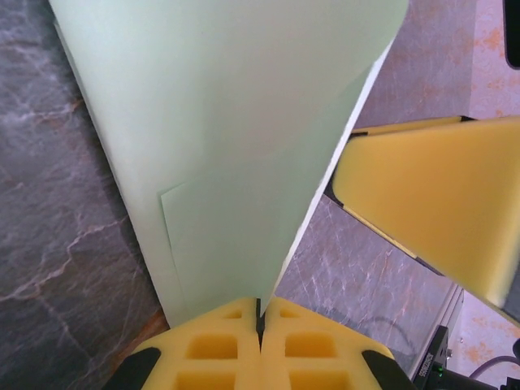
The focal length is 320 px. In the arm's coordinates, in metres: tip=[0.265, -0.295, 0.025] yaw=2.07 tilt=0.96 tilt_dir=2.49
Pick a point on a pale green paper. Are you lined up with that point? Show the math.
Pale green paper: at (214, 101)
Spot straight below the gripper: (223, 300)
Gap right in the picture ≈ -0.011 m
Gap up in the picture ≈ 0.059 m
Picture right, in the arm's axes = (cos(yaw), sin(yaw)) = (cos(2.07), sin(2.07)) = (-0.479, 0.878)
Picture up, in the arm's axes = (-sin(yaw), cos(yaw)) = (-0.878, -0.479)
Move = gap right × picture right + gap up × picture up = -0.011 × (-0.479, 0.878) + 0.059 × (-0.878, -0.479) = (-0.047, -0.038) m
Goal = tip + move = (0.265, -0.295) + (-0.047, -0.038) = (0.218, -0.333) m
Distance to move = √((-0.047)² + (-0.038)²) = 0.060 m
Lined up (within 0.02 m)? 0.060 ≥ 0.02, so no
